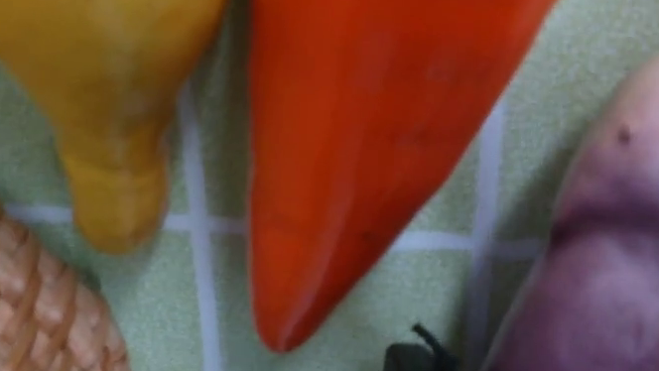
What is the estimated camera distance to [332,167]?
0.296ft

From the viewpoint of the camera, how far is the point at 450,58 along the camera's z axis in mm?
83

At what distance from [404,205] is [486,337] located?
34 millimetres

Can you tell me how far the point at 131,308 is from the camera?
0.422 ft

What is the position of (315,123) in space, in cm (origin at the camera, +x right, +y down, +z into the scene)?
(-0.1, -0.6, 8.8)

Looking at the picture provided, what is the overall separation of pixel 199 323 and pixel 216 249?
0.043 feet

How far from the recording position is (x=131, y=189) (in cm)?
10.1

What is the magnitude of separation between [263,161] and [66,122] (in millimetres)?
21

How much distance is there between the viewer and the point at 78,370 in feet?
0.375

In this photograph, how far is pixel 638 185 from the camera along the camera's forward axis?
0.294 feet

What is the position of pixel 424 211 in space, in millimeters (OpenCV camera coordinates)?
(12, 3, 114)

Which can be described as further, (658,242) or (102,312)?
(102,312)

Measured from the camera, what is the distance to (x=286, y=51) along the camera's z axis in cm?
8.7

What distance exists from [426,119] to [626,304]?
1.03 inches

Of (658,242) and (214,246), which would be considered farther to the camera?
(214,246)

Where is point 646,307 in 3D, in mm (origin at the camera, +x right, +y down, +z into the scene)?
(30, 12, 90)

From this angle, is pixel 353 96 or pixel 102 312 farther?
pixel 102 312

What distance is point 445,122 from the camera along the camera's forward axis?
0.289 feet

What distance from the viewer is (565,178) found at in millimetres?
100
